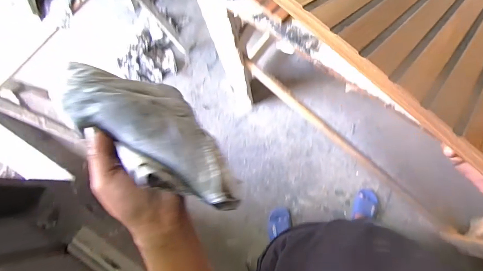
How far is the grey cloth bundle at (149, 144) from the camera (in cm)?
28.2
